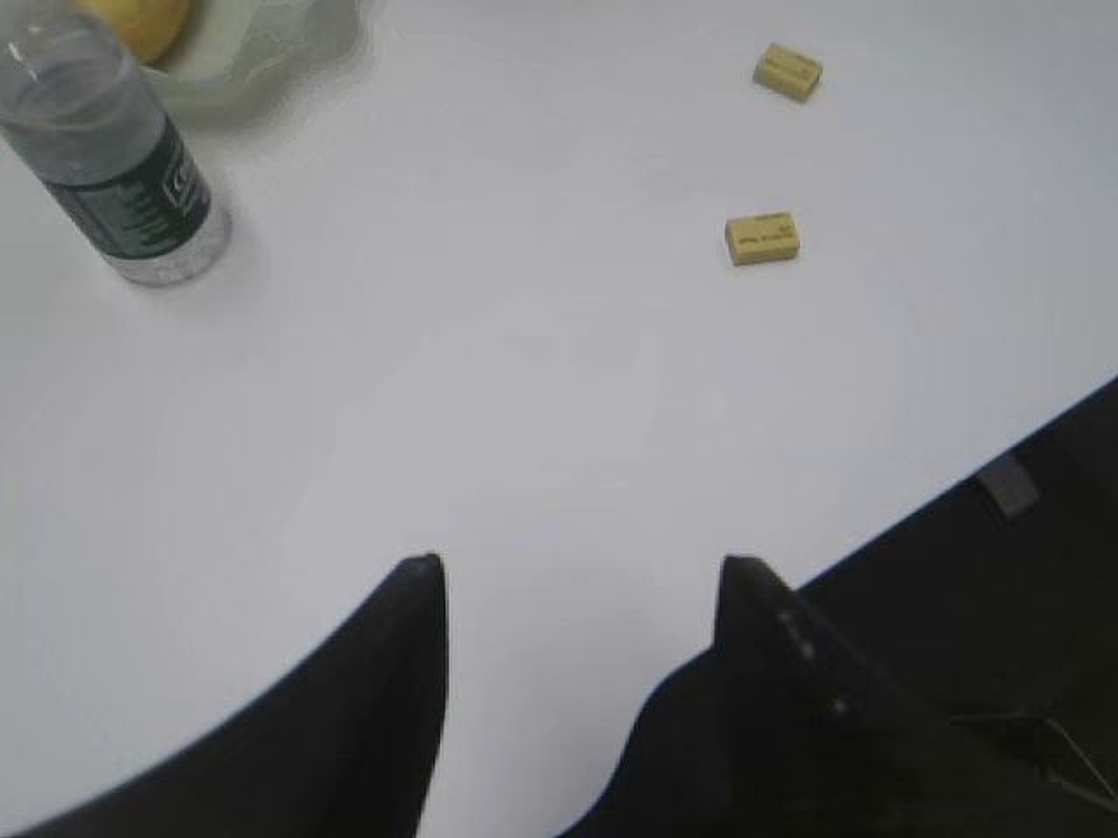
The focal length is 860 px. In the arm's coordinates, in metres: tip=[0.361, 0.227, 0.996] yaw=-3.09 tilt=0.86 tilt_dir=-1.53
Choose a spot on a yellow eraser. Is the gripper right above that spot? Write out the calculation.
Yellow eraser: at (786, 70)
Spot straight below the gripper: (561, 771)
Gap right in the picture ≈ 0.120 m
Gap up in the picture ≈ 0.348 m
Picture right, in the arm's axes = (cos(yaw), sin(yaw)) = (cos(-3.09), sin(-3.09)) = (-0.999, -0.052)
Picture up, in the arm's axes = (-sin(yaw), cos(yaw)) = (0.052, -0.999)
Move = gap right × picture right + gap up × picture up = 0.120 × (-0.999, -0.052) + 0.348 × (0.052, -0.999) = (-0.102, -0.354) m
New position = tip + move = (0.361, 0.227) + (-0.102, -0.354) = (0.259, -0.127) m
Length of the move = √((-0.102)² + (-0.354)²) = 0.368 m
Lined up (within 0.02 m)? 0.368 ≥ 0.02, so no
